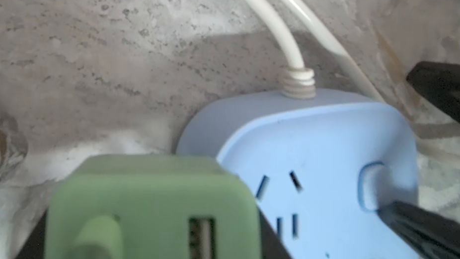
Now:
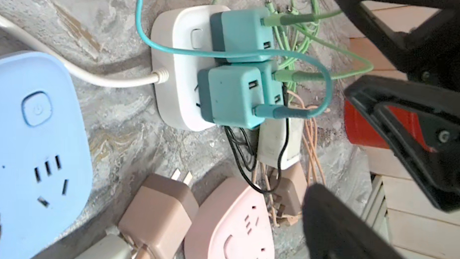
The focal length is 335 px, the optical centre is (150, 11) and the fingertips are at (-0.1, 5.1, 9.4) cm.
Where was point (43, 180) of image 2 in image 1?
out of view
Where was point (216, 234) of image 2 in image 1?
out of view
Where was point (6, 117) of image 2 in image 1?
[340, 186]
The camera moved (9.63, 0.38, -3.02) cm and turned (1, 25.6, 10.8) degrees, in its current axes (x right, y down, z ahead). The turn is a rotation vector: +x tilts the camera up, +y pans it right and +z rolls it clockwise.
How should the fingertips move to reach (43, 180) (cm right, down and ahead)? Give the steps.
In image 1: out of view, so can't triangulate
Estimated depth ≈ 18.3 cm
Right of the camera ≈ -5.8 cm
Down from the camera ≈ 8.6 cm
From the fingertips = (right, down, depth) - fingertips = (-5.8, 8.6, 18.3) - (-0.1, 5.1, 9.4) = (-5.7, 3.5, 8.9) cm
Is that point where the fingertips would close? no
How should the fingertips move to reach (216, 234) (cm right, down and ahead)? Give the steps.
In image 1: out of view, so can't triangulate
Estimated depth ≈ 28.0 cm
Right of the camera ≈ 5.6 cm
Down from the camera ≈ 17.4 cm
From the fingertips = (right, down, depth) - fingertips = (5.6, 17.4, 28.0) - (-0.1, 5.1, 9.4) = (5.7, 12.3, 18.6) cm
Is that point where the fingertips would close? no
